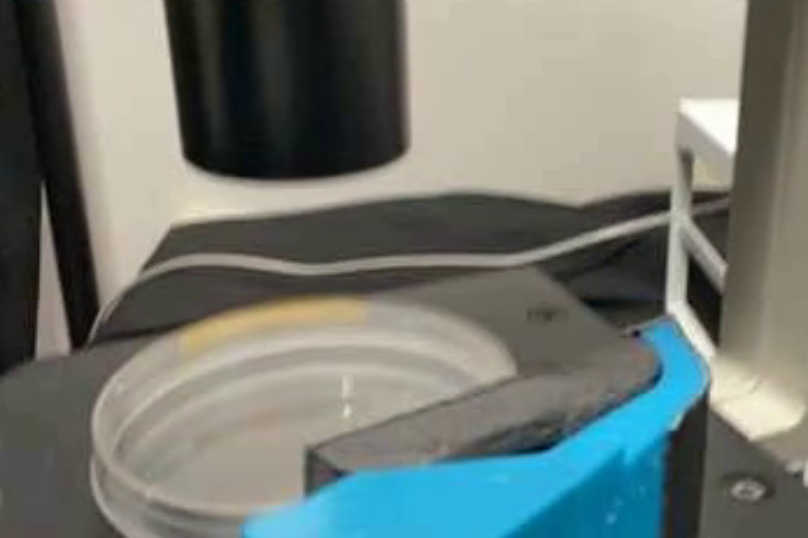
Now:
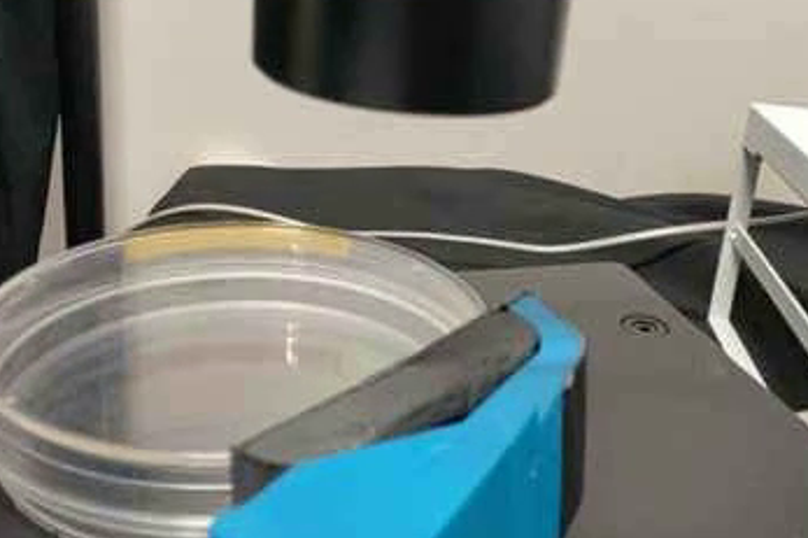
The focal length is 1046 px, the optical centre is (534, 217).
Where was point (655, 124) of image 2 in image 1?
[601, 132]
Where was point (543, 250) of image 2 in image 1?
[504, 262]
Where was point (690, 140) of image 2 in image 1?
[636, 143]
